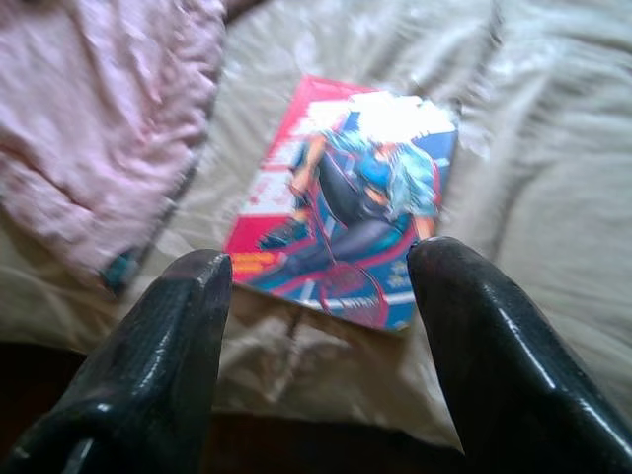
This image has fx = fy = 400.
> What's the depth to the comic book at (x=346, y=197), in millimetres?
The depth is 314mm.
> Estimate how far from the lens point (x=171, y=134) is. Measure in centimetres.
Approximately 34cm.
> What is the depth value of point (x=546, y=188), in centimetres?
31cm.
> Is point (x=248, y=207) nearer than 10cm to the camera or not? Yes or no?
no
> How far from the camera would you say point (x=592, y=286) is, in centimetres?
Looks like 28cm.
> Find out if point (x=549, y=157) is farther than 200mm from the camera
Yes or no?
yes
